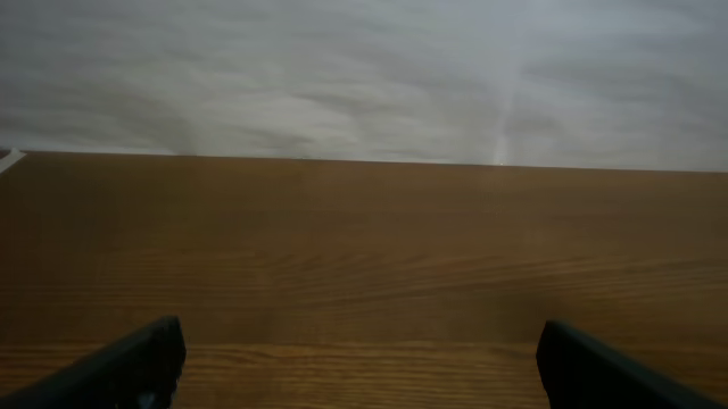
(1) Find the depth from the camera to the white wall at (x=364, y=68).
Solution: 23.0 inches from the camera.
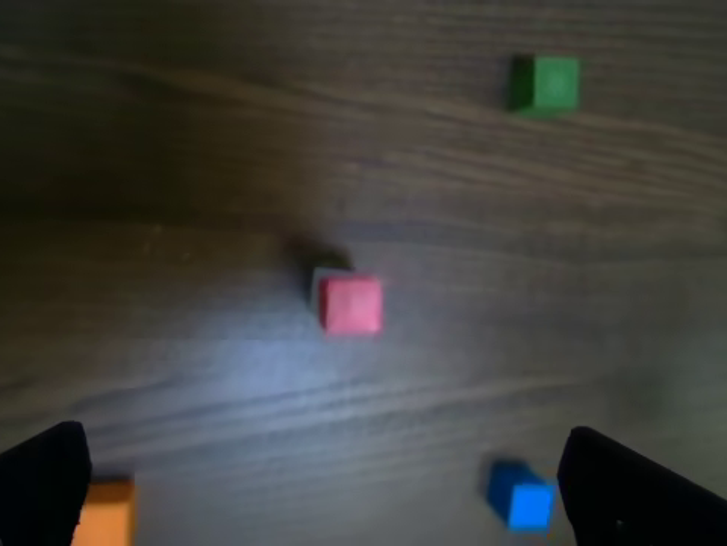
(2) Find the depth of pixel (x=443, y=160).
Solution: 11.5 inches from the camera.
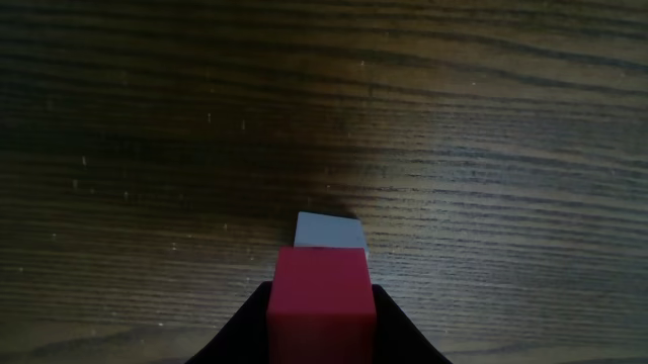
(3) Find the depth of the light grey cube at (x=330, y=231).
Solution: 4.9 inches from the camera.
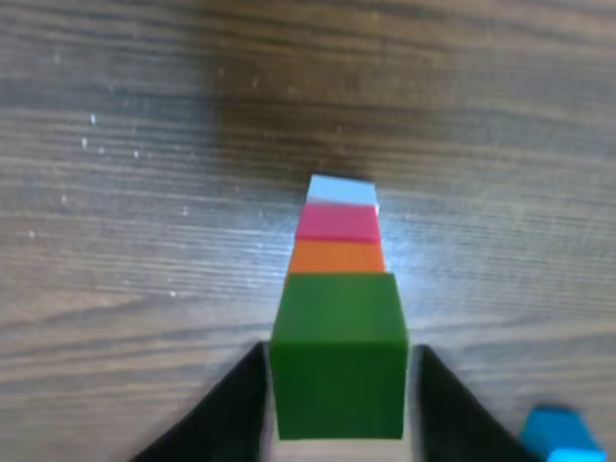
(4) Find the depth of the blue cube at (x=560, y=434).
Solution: 7.8 inches from the camera.
